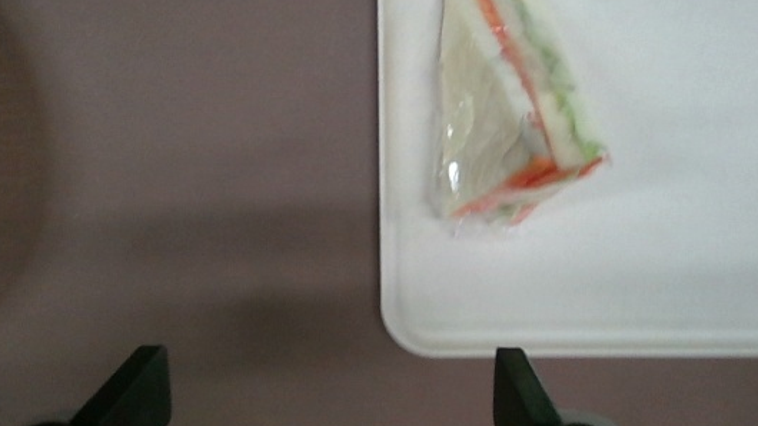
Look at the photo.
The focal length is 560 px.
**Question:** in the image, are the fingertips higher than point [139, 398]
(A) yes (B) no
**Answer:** A

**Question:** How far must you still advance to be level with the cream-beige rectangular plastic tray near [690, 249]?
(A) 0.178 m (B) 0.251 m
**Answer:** A

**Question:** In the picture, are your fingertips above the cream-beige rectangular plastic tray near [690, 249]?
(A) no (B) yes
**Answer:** A

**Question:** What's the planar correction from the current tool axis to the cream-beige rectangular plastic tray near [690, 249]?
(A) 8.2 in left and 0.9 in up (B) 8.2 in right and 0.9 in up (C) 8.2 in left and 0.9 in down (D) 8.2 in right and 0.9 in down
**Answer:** D

